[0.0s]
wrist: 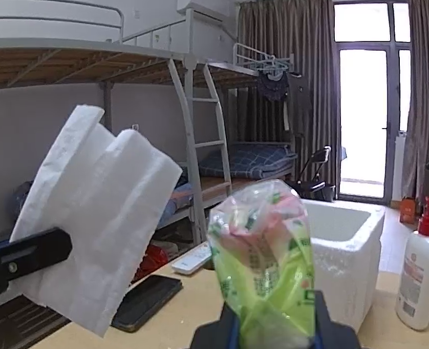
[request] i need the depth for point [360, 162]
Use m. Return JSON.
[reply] {"result_m": 3.58}
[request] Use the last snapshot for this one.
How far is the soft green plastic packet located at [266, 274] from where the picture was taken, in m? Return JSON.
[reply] {"result_m": 0.10}
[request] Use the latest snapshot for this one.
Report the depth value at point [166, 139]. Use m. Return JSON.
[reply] {"result_m": 3.34}
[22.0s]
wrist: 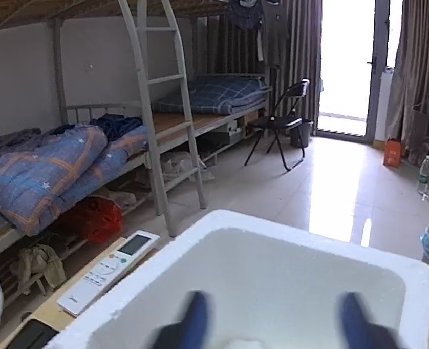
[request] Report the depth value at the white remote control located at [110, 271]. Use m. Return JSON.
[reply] {"result_m": 0.41}
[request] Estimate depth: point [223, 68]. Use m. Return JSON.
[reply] {"result_m": 3.72}
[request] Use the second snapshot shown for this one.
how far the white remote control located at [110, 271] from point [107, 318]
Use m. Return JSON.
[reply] {"result_m": 0.28}
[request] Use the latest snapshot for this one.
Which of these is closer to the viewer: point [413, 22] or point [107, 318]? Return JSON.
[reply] {"result": "point [107, 318]"}
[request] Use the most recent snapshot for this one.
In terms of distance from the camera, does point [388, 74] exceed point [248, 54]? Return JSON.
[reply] {"result": false}
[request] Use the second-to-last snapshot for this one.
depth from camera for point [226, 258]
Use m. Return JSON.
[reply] {"result_m": 0.11}
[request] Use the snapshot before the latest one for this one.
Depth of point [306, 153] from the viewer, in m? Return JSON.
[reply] {"result_m": 3.77}
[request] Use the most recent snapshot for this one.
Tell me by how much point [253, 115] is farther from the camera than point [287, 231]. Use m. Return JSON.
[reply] {"result_m": 3.04}
